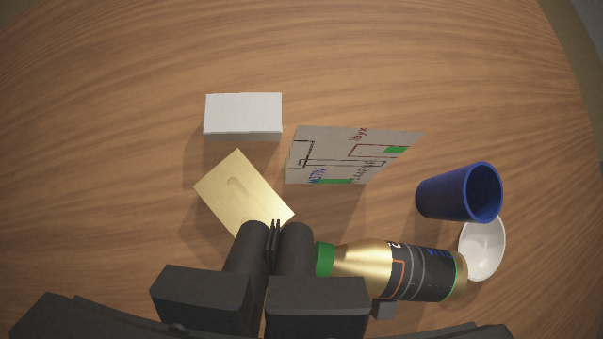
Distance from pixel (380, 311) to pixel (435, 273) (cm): 6.4
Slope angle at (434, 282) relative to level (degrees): 6
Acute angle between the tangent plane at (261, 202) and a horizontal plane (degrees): 0
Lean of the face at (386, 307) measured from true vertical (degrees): 88
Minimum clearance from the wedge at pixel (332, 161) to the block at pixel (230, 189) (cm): 1.3
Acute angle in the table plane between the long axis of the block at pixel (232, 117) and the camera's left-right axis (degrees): 2
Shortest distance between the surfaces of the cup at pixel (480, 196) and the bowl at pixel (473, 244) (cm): 1.7
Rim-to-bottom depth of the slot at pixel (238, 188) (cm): 0.4
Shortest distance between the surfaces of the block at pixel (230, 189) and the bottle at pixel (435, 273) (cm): 2.9
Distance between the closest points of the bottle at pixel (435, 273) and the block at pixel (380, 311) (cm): 0.5
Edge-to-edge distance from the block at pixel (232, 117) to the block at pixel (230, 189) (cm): 1.2
